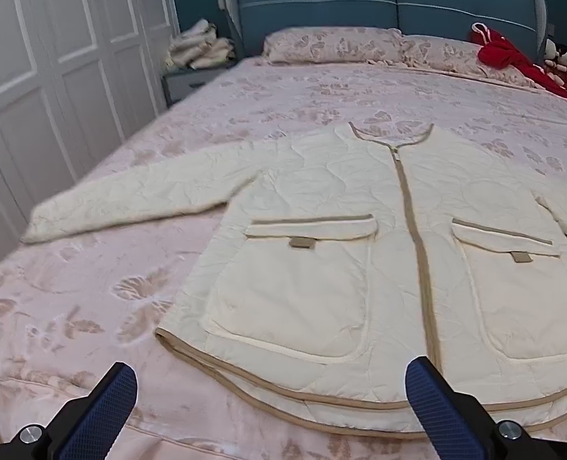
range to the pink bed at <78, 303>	352 mm
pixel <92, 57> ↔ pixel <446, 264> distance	1654 mm
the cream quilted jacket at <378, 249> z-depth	366 mm
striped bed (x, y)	no striped bed in this image
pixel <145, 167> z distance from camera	597 mm
